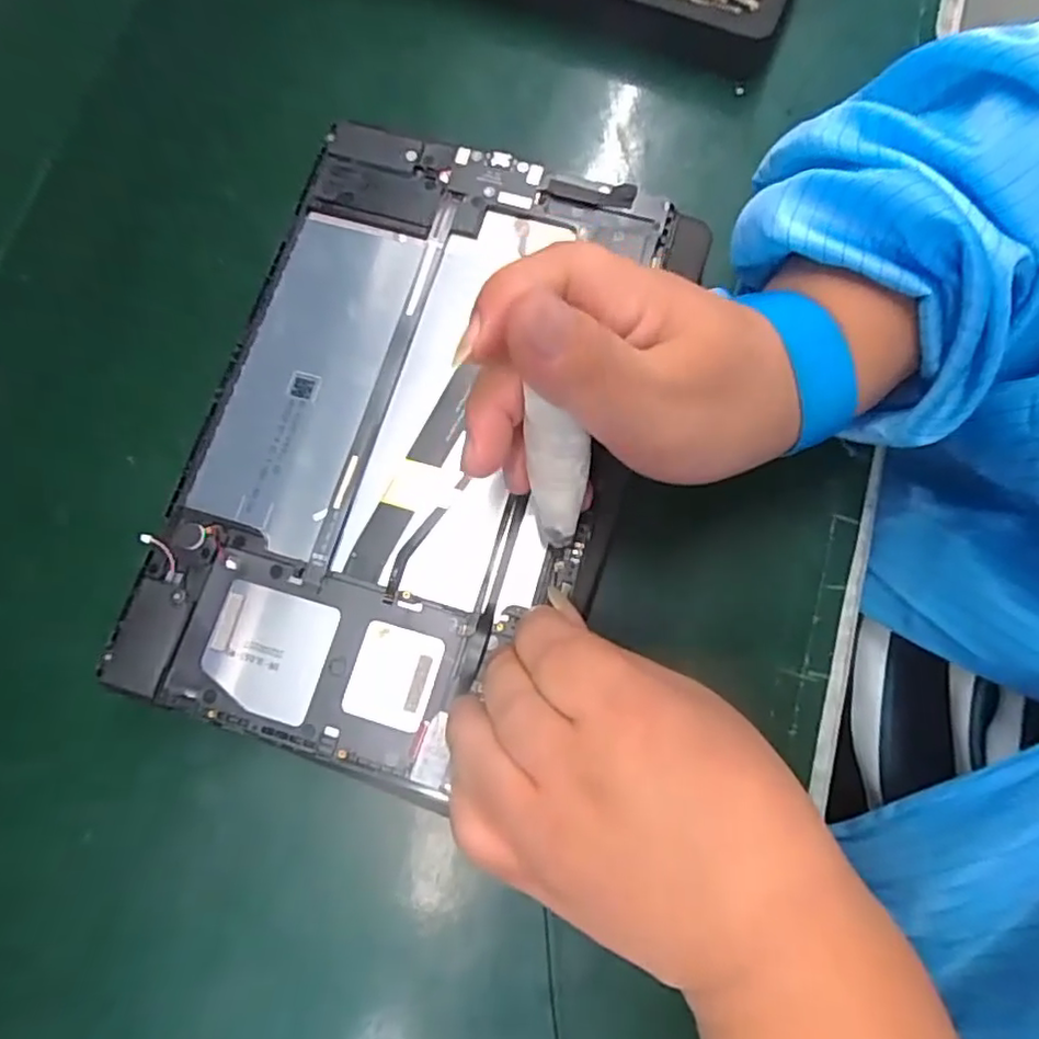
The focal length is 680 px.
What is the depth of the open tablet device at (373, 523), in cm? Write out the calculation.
Endpoints: (510, 154), (291, 751)
Physical size: about 23.7 cm
Size in the image = sqrt((510 - 291)^2 + (751 - 154)^2) = 636 px
Depth = focal length * physical size / size in the image = 680 * 23.7 / 636 = 25.3 cm
